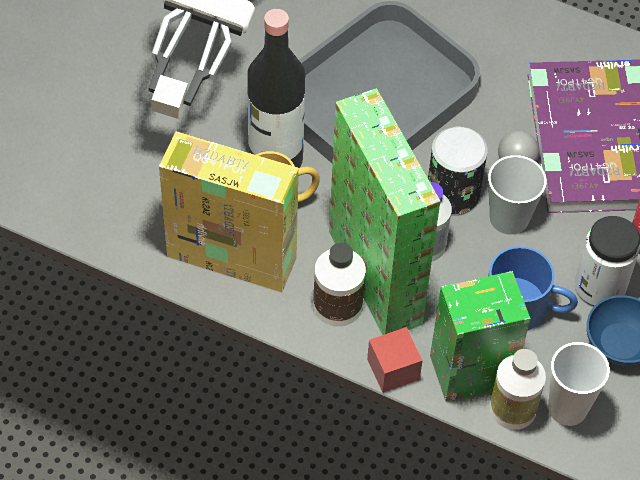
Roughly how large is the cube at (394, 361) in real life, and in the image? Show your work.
Real size ≈ 6.9 cm
Edge pixels: (385, 334), (403, 384)
Size in the image = √((403 - 385)² + (384 - 334)²) = 53 px
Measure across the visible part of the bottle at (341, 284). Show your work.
Real size ≈ 6.3 cm
Edge pixels: (314, 282), (363, 286)
Size in the image = √((363 - 314)² + (286 - 282)²) = 49 px
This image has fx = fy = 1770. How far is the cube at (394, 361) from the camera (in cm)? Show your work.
Distance = focal length × real size / size in the image = 1770 × 6.9 / 53 = 230.4 cm
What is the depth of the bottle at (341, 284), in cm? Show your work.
Distance = focal length × real size / size in the image = 1770 × 6.3 / 49 = 227.6 cm
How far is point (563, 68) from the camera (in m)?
2.537
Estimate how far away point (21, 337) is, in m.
2.999
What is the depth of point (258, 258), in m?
2.305
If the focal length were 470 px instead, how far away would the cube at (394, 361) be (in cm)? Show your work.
Distance = focal length × real size / size in the image = 470 × 6.9 / 53 = 61.2 cm
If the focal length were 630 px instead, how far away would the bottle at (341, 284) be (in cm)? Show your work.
Distance = focal length × real size / size in the image = 630 × 6.3 / 49 = 81.0 cm
